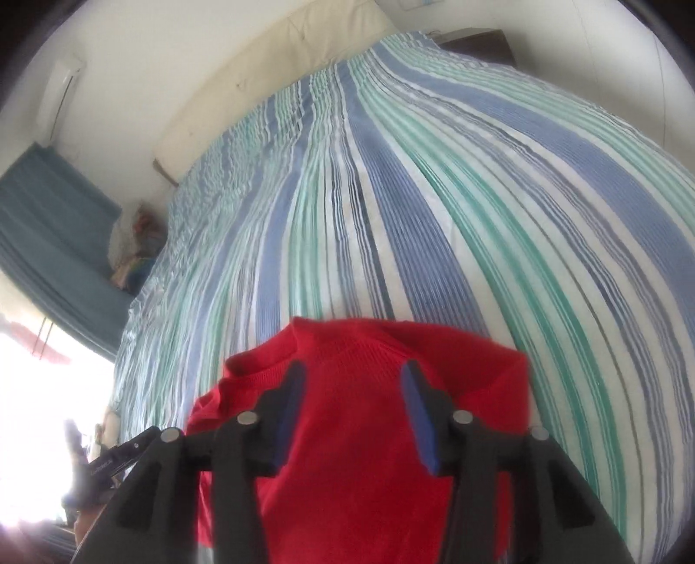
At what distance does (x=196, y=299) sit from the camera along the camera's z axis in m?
0.520

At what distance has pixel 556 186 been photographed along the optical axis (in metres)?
0.172

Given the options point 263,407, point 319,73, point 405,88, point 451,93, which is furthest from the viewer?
point 319,73

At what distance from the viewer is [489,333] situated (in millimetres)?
168

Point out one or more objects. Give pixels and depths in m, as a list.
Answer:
- sweater (347, 434): 0.176 m

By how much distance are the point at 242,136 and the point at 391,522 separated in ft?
4.623

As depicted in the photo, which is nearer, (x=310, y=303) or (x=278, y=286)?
(x=310, y=303)

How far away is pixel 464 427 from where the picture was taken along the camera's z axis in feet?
0.236

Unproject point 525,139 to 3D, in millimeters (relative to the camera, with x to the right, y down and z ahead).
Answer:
(197, -180, 213)

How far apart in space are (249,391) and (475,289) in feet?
0.798

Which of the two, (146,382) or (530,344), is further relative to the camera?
(146,382)

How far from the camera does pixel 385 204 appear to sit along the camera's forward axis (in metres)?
0.296

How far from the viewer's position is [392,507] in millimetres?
133

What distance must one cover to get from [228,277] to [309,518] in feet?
1.399

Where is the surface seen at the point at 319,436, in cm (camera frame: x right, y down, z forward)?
(-2.4, 10.5, 18.3)

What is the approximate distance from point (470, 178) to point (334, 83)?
0.954m

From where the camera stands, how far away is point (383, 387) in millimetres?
182

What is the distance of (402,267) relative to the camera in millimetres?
238
